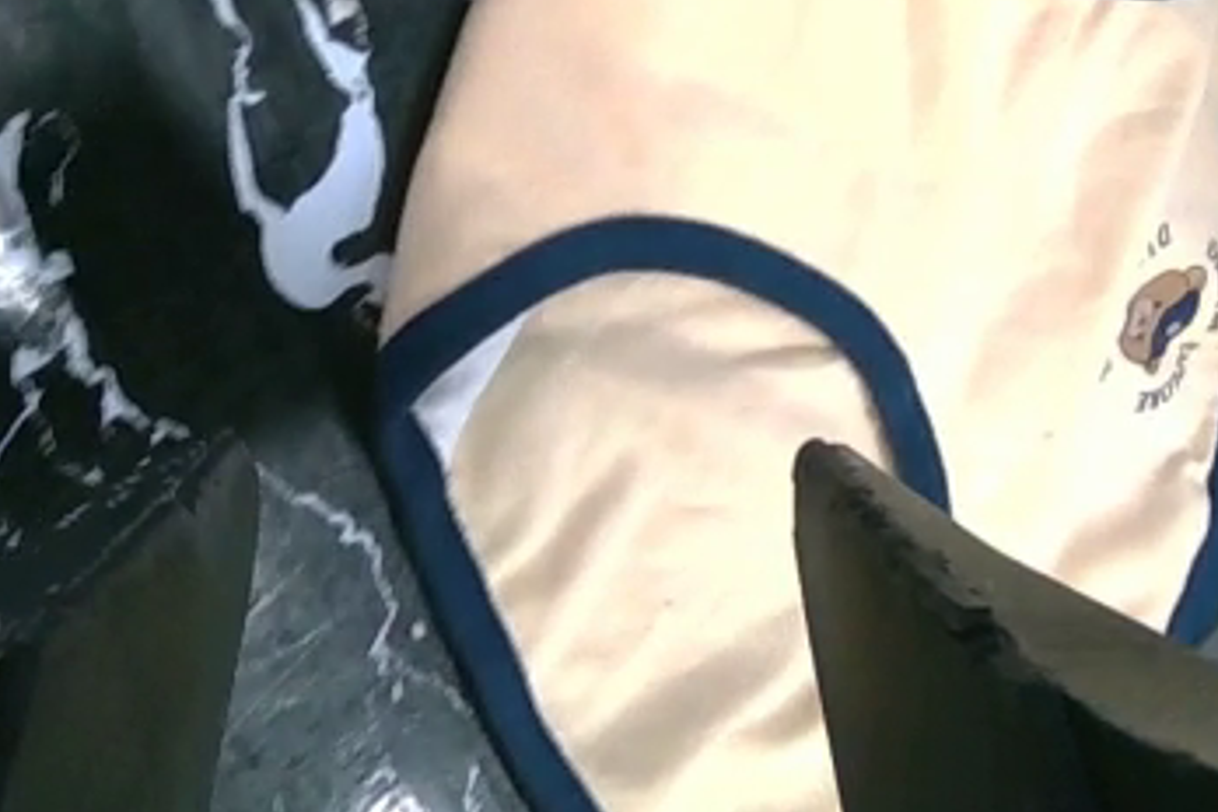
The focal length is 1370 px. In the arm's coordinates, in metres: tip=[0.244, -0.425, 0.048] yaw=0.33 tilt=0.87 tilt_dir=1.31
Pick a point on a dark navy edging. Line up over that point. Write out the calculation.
Dark navy edging: pixel (491, 299)
Where the gripper would land: (400, 407)
Gap right in the picture ≈ 0.012 m
Gap up in the picture ≈ 0.014 m
Picture right, in the arm's axes = (cos(yaw), sin(yaw)) = (cos(0.33), sin(0.33)) = (0.946, 0.324)
Picture up, in the arm's axes = (-sin(yaw), cos(yaw)) = (-0.324, 0.946)
Move = gap right × picture right + gap up × picture up = 0.012 × (0.946, 0.324) + 0.014 × (-0.324, 0.946) = (0.007, 0.017) m
Goal = tip + move = (0.244, -0.425) + (0.007, 0.017) = (0.251, -0.408) m
Length of the move = √(0.007² + 0.017²) = 0.018 m
Lined up to begin with (within 0.02 m)? 0.018 < 0.02, so yes
